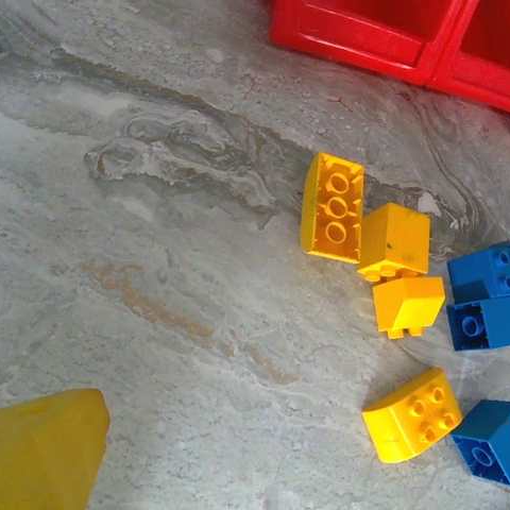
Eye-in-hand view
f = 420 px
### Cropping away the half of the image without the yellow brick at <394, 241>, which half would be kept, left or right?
Right.

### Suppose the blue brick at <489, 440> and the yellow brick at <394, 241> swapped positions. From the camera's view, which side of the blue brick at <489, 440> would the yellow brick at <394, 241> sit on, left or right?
Right.

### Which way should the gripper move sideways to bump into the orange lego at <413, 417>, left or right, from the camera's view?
Right.

